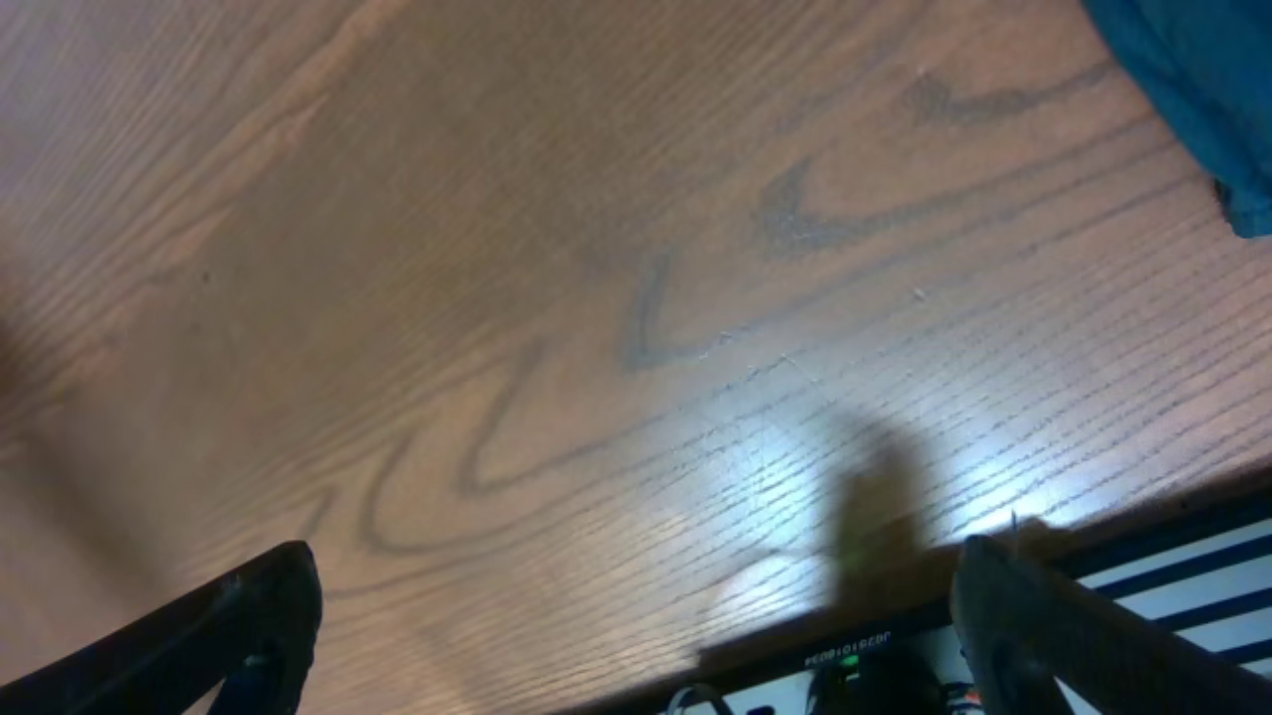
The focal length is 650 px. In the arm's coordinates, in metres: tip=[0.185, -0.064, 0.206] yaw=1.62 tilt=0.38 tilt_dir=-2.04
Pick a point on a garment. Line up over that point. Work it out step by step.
Garment: at (1189, 46)
Where the gripper would land: (791, 323)
Error right in the image ≈ 0.127 m
Error up in the image ≈ 0.108 m
Image right, in the arm's axes = (cos(yaw), sin(yaw)) = (cos(1.62), sin(1.62)) = (-0.049, 0.999)
Image up, in the arm's axes = (-sin(yaw), cos(yaw)) = (-0.999, -0.049)
Move = error right × image right + error up × image up = 0.127 × (-0.049, 0.999) + 0.108 × (-0.999, -0.049) = (-0.114, 0.122) m
New position = tip + move = (0.185, -0.064) + (-0.114, 0.122) = (0.071, 0.058) m
Distance to move = √((-0.114)² + 0.122²) = 0.167 m
Lined up already (within 0.02 m)? 0.167 ≥ 0.02, so no
